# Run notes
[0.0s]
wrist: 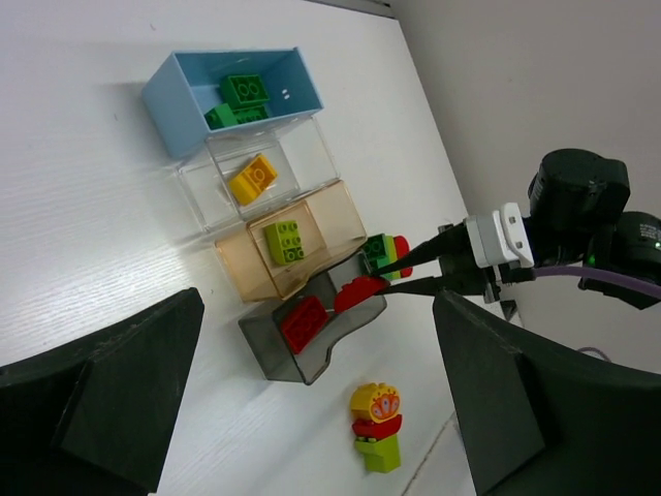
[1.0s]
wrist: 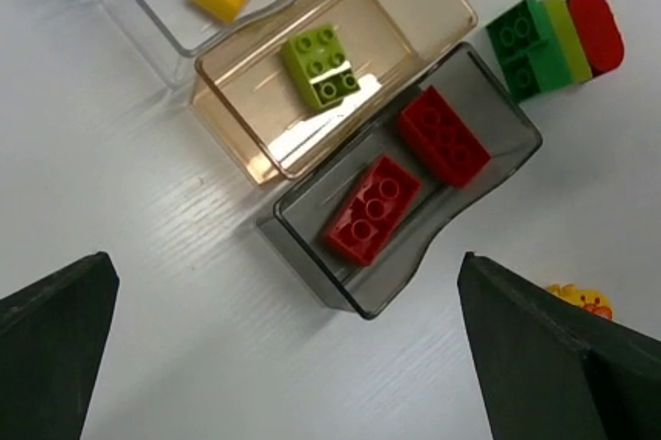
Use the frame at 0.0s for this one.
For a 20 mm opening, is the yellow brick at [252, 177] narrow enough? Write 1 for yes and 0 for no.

0

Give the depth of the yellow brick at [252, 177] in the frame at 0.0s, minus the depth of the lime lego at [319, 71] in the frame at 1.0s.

68 mm.

